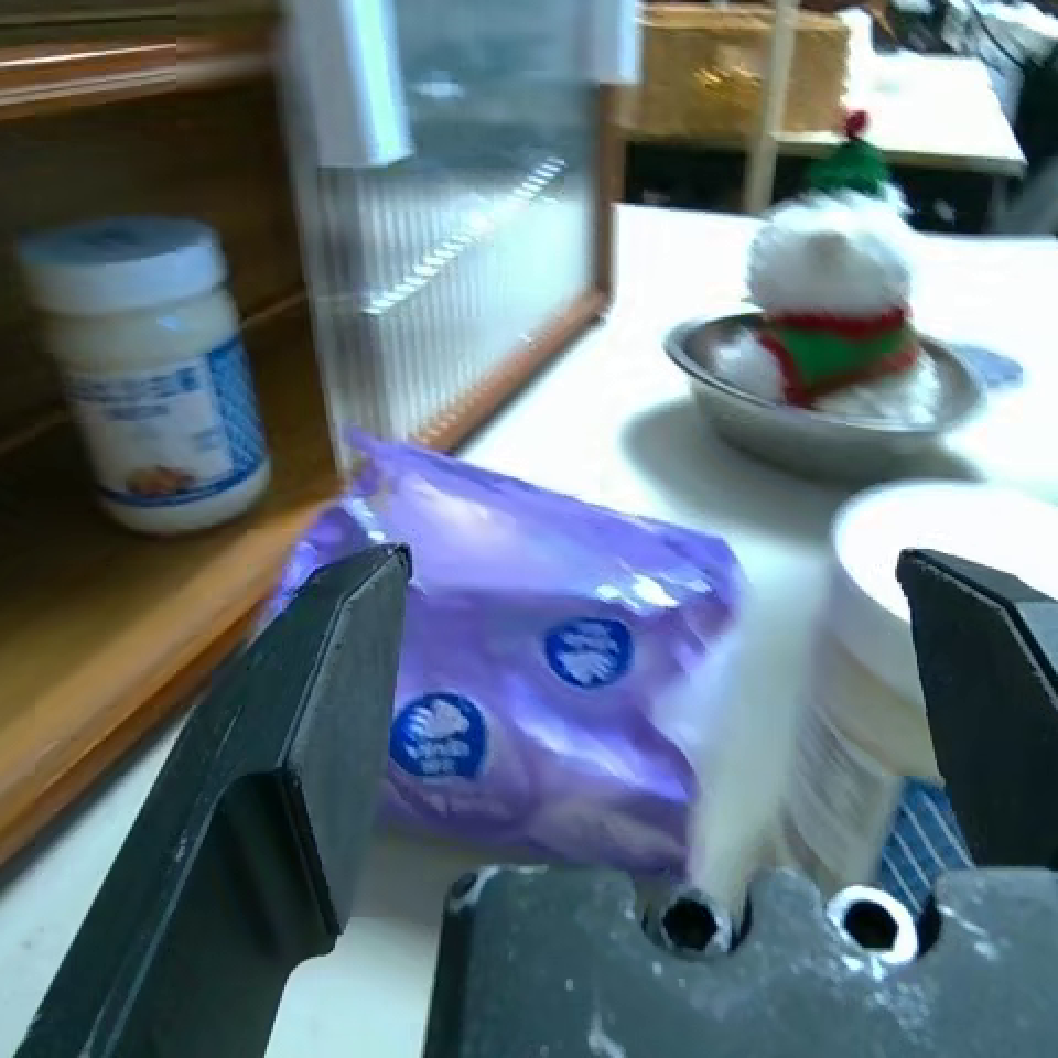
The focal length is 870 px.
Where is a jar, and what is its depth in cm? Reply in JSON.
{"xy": [131, 296], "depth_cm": 28.0}
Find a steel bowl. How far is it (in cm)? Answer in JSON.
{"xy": [807, 441], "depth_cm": 40.4}
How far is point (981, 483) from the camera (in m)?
0.428
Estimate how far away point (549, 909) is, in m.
0.062
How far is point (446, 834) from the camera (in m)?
0.227
